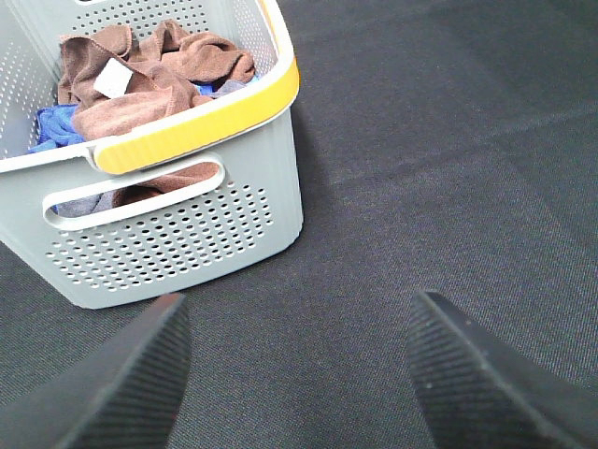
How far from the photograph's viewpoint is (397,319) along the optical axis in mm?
384

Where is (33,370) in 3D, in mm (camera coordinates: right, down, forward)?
(-223, 141, 393)

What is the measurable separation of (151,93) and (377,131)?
0.250m

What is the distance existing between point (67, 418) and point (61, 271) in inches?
13.12

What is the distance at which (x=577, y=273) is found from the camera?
39.2cm

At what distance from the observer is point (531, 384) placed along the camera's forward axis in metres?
0.076

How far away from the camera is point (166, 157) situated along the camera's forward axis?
289mm

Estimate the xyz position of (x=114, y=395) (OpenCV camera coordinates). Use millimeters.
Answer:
(-29, 31, 75)

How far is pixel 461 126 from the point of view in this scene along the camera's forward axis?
0.523 meters

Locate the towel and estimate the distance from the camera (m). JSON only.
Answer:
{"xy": [159, 93], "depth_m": 0.451}

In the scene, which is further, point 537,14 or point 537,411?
point 537,14

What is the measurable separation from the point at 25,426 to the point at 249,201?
300 mm

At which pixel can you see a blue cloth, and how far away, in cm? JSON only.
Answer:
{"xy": [52, 126], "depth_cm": 47.7}

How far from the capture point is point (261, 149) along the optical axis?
326mm

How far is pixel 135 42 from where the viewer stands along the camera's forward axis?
0.584 metres

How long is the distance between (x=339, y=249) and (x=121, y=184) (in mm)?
213

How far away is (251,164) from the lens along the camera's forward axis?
0.332m

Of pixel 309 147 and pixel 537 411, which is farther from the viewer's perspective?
pixel 309 147

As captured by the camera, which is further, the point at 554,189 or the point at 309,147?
the point at 309,147
